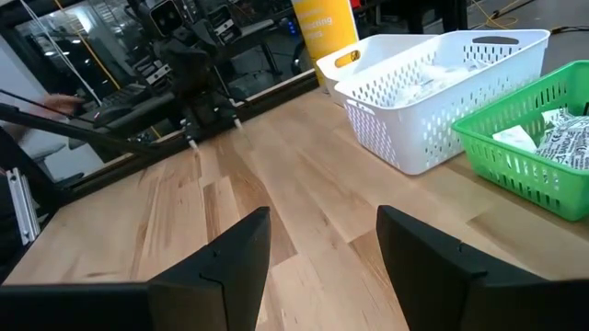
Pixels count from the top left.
Q: Which of the point at (x=451, y=265) or the point at (x=295, y=260) is the shorter distance from the camera?
A: Looks like the point at (x=451, y=265).
Q: Is the point at (x=449, y=225) located more distant from the camera compared to the point at (x=276, y=252)? True or false?
A: False
Q: is the point at (x=542, y=221) behind the point at (x=367, y=31) depth-wise
True or false?
A: False
Q: Estimate the camera's range to the point at (x=147, y=270). Give it in inches. A rough figure will do.
A: The camera is 13 inches from the point at (x=147, y=270).
